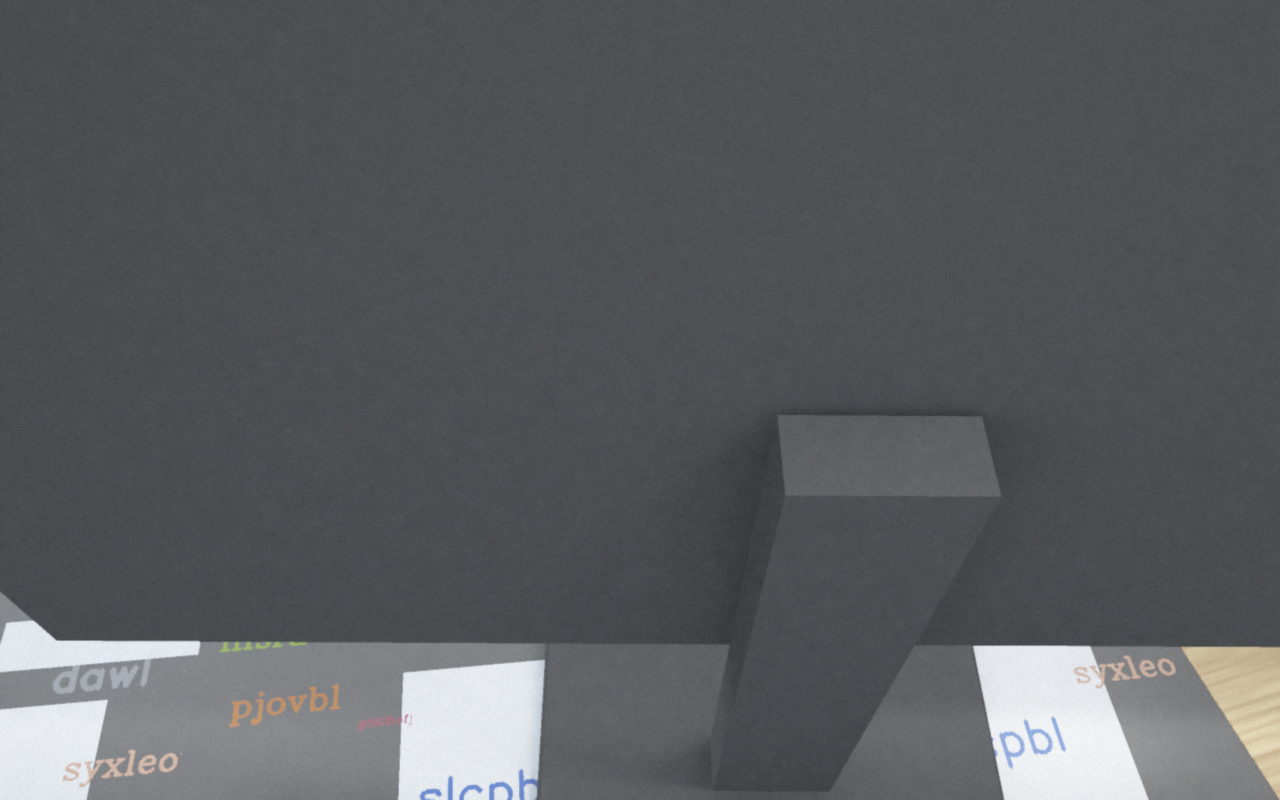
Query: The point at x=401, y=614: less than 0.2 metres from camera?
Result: no
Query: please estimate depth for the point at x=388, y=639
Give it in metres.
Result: 0.397 metres
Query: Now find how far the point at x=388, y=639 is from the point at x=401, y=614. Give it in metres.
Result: 0.025 metres
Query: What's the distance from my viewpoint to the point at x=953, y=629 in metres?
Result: 0.389 metres
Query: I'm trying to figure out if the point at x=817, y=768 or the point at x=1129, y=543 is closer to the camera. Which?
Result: the point at x=1129, y=543
